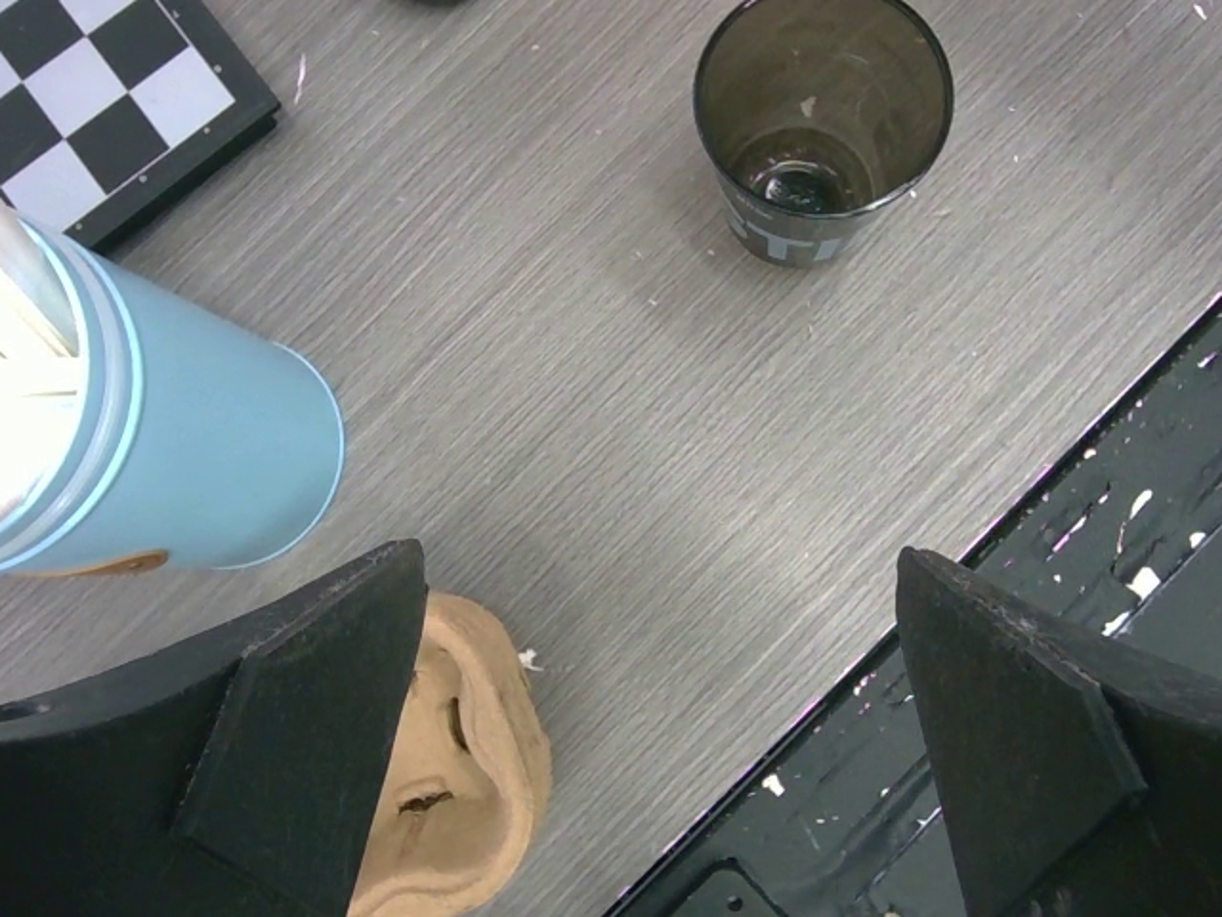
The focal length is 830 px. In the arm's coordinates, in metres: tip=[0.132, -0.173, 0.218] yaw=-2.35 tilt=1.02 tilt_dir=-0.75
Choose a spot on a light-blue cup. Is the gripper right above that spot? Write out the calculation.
Light-blue cup: pixel (191, 482)
Spot straight below the gripper: (684, 574)
Error right in the image: about -0.159 m
Error up in the image: about 0.029 m
Image right, in the arm's axes = (cos(yaw), sin(yaw)) = (cos(-2.35), sin(-2.35)) = (-0.703, -0.711)
Image up, in the arm's axes = (-sin(yaw), cos(yaw)) = (0.711, -0.703)
Move = error right * image right + error up * image up = -0.159 * (-0.703, -0.711) + 0.029 * (0.711, -0.703) = (0.132, 0.093) m
Target = tip + move = (0.132, -0.173) + (0.132, 0.093) = (0.264, -0.080) m
Distance to move = sqrt(0.132^2 + 0.093^2) = 0.161 m
Lined up (within 0.02 m)? 0.161 >= 0.02, so no
